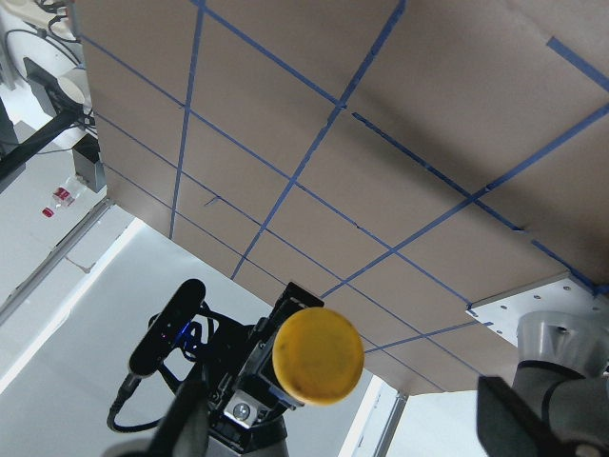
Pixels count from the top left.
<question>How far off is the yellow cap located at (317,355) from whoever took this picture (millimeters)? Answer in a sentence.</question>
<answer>The yellow cap located at (317,355) sits 167 millimeters from the camera.</answer>
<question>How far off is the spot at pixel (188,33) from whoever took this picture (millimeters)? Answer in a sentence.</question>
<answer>The spot at pixel (188,33) sits 671 millimeters from the camera.</answer>
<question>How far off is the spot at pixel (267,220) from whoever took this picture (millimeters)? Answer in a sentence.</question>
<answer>The spot at pixel (267,220) sits 1021 millimeters from the camera.</answer>
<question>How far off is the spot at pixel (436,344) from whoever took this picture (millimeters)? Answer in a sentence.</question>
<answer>The spot at pixel (436,344) sits 1103 millimeters from the camera.</answer>
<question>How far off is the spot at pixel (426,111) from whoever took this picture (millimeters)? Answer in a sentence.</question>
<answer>The spot at pixel (426,111) sits 573 millimeters from the camera.</answer>
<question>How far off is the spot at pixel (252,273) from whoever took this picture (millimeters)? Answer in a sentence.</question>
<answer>The spot at pixel (252,273) sits 1340 millimeters from the camera.</answer>
